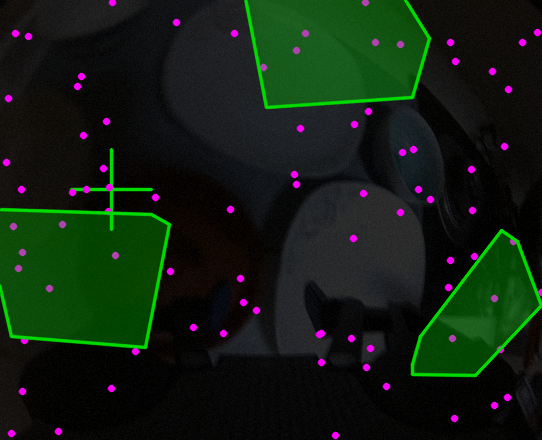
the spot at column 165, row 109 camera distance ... 18.7 centimetres
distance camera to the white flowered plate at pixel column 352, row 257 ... 25.9 centimetres
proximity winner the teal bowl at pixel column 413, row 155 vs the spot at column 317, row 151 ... The spot at column 317, row 151
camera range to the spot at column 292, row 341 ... 22.1 centimetres
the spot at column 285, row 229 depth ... 22.8 centimetres
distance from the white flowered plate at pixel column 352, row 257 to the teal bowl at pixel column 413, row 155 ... 17.9 centimetres
